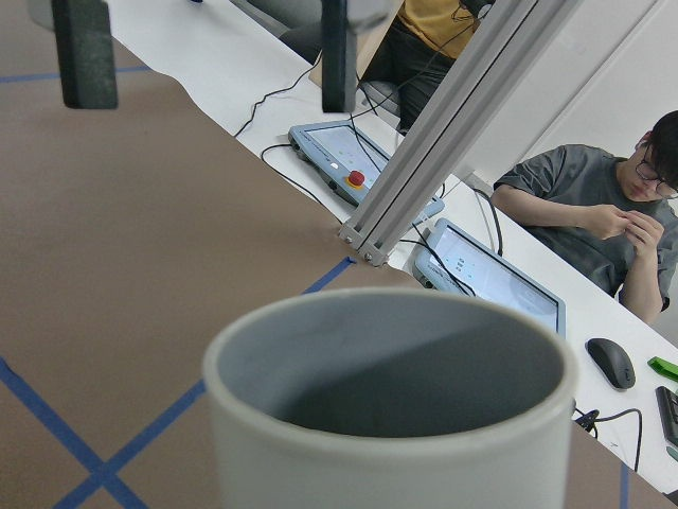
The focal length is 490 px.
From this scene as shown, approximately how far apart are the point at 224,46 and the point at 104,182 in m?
0.751

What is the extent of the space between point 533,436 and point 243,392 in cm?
6.9

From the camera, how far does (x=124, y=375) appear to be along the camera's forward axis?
361 mm

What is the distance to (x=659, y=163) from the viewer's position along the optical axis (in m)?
1.240

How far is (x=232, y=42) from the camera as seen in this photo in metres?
1.162

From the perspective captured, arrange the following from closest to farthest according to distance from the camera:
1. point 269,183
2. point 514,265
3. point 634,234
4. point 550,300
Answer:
point 269,183, point 550,300, point 514,265, point 634,234

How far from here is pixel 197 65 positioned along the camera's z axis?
99.7 centimetres

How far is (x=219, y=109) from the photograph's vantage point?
36.02 inches

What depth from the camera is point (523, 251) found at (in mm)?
1121

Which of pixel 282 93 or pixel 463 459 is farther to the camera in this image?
pixel 282 93

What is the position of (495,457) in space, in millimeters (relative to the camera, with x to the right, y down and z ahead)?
(26, 35, 84)

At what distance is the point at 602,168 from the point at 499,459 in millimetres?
1521

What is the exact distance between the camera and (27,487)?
0.286 metres

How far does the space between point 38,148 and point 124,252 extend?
0.149m

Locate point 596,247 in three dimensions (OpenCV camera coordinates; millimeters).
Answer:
(701, -15, 1339)

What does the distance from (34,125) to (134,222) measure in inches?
6.08

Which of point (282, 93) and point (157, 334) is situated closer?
point (157, 334)

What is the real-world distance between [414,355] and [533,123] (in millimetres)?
2340

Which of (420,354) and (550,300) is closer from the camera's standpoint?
(420,354)

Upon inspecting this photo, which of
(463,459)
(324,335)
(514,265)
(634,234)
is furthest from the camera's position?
(634,234)

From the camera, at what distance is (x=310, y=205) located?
2.090ft

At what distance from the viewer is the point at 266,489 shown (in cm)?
9.3

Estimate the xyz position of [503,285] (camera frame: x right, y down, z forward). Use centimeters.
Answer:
(30.2, 6.1, 90.5)
